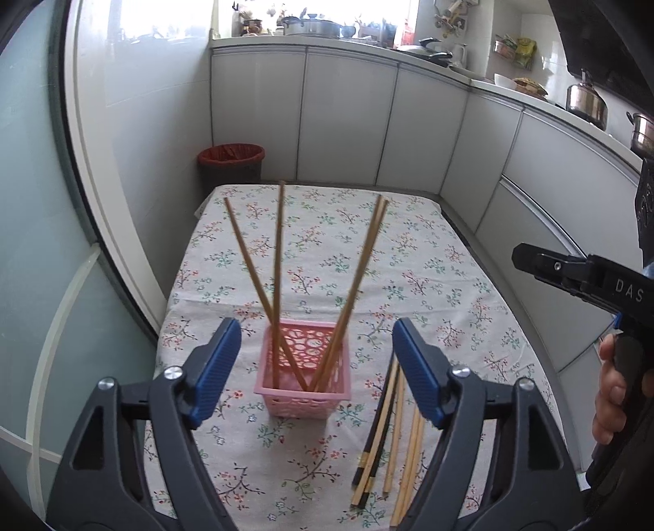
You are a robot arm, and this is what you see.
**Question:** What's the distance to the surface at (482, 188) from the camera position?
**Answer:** 35.9 in

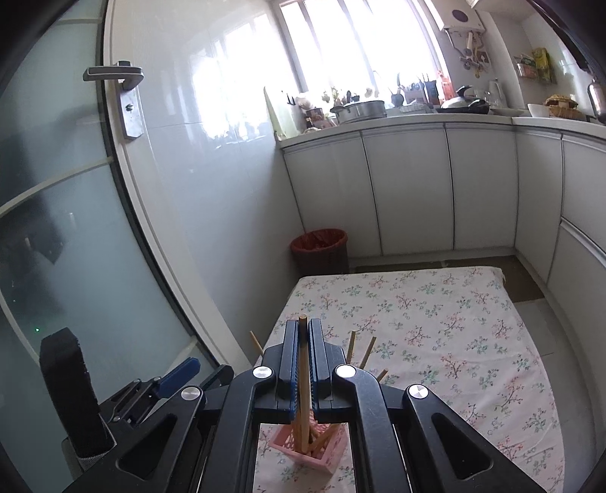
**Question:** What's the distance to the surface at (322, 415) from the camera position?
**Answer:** 2.6 in

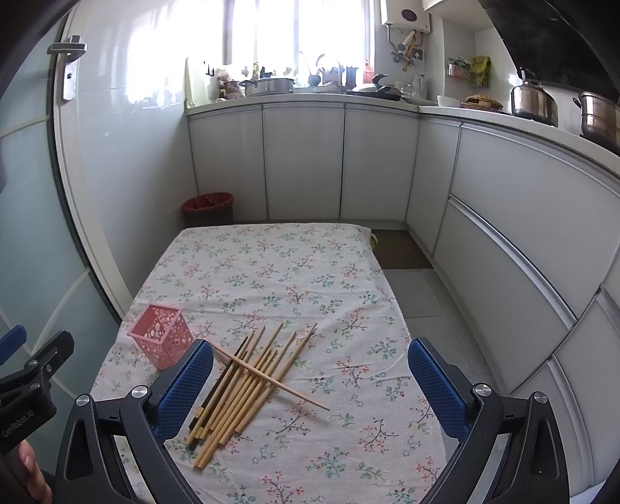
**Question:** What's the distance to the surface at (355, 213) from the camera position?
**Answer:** 51.2 in

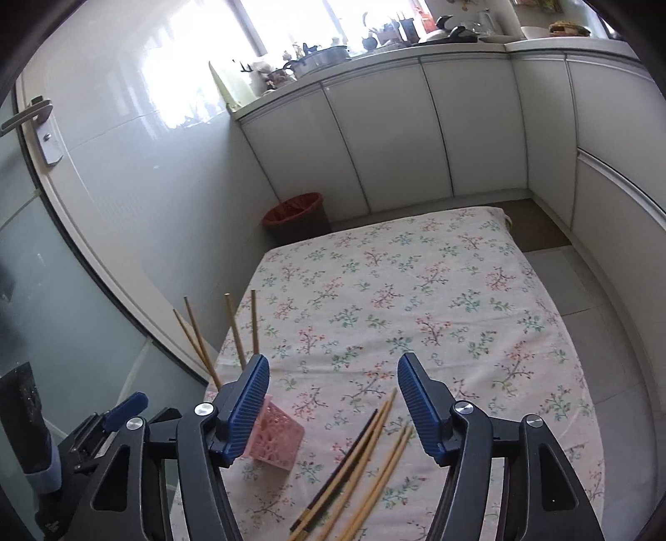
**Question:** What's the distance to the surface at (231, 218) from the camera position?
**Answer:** 32.8 in

